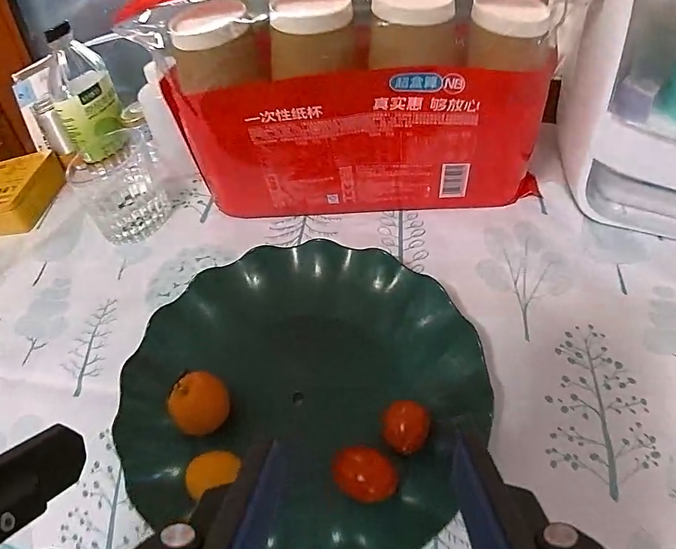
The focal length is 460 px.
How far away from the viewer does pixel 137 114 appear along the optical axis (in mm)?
461

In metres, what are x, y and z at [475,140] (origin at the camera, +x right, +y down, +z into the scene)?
(0.101, -0.102, 0.323)

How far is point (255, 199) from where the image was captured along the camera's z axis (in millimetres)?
386

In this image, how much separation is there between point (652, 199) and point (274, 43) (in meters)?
0.329

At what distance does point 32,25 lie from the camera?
45.5 cm

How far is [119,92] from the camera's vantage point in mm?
475

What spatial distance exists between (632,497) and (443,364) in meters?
0.154

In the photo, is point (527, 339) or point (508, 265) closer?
point (527, 339)

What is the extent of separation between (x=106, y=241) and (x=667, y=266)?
53.0cm

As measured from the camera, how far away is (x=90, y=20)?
0.464 metres

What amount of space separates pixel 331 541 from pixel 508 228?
28.3 centimetres

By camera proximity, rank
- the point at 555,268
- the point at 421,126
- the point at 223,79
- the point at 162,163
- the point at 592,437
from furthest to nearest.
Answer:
1. the point at 162,163
2. the point at 555,268
3. the point at 421,126
4. the point at 223,79
5. the point at 592,437

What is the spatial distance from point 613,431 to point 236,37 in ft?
1.173

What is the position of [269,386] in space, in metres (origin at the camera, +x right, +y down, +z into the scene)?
(-0.045, 0.073, 0.293)

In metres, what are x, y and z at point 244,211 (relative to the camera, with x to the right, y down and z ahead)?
(-0.084, -0.057, 0.403)

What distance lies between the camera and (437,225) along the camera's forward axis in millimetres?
381

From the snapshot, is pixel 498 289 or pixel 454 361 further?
pixel 498 289

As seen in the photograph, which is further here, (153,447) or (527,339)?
(527,339)

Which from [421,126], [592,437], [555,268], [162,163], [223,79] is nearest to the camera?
[592,437]

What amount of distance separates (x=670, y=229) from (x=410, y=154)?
0.256 meters

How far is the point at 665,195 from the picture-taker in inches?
12.58

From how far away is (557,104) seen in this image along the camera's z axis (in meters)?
0.438

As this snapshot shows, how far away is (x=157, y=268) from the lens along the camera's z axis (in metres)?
0.386
